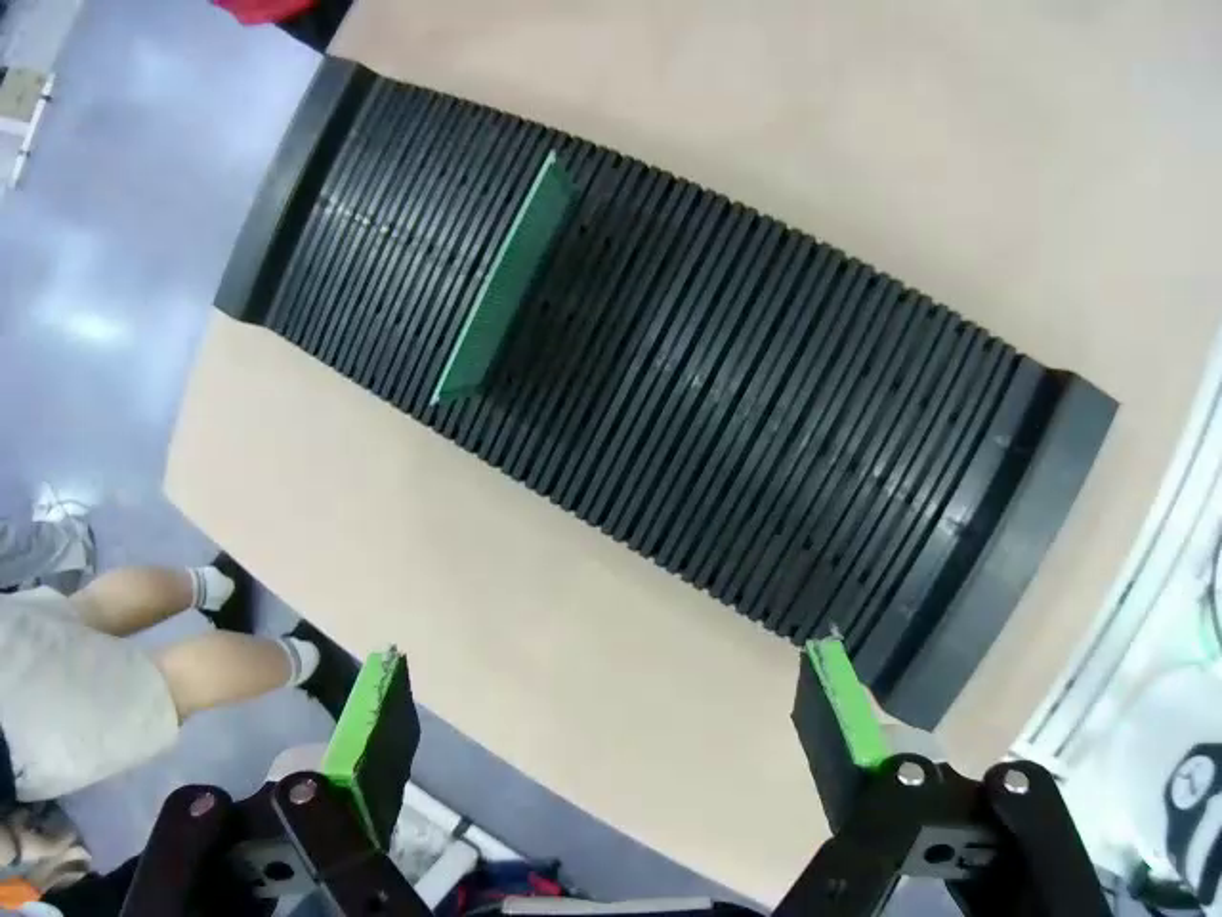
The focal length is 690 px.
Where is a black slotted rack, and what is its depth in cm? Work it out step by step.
Location: (745, 402)
Edge pixels: (574, 513), (740, 205)
Size in the image = √((740 − 574)² + (513 − 205)²) = 350 px
Real size ≈ 17.8 cm
Depth = focal length × real size ÷ size in the image = 690 × 17.8 ÷ 350 = 35.1 cm
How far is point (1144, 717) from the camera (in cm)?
38.9
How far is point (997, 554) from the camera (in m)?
0.28
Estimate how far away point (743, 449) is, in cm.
32.8
